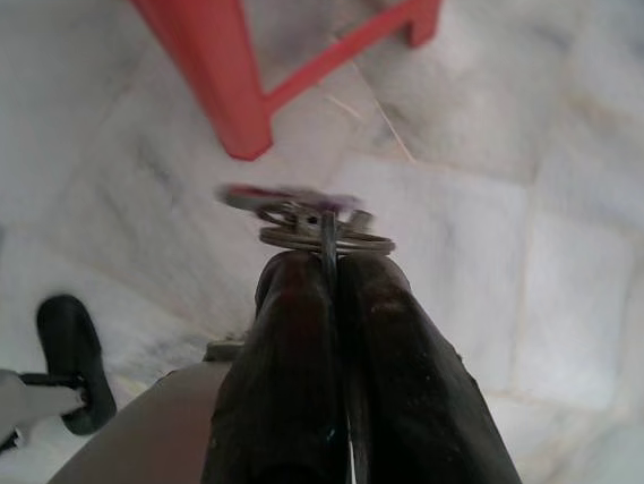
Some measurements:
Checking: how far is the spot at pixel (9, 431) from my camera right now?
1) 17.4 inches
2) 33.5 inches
1)
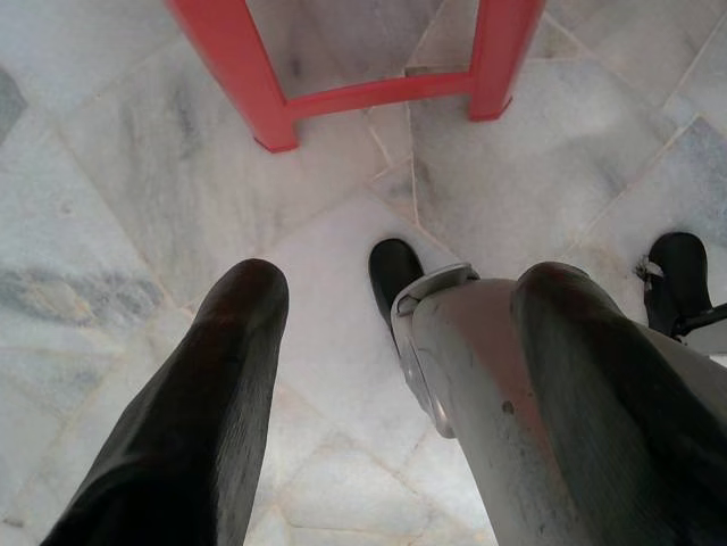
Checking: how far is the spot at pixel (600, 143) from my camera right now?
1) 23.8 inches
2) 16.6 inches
1)
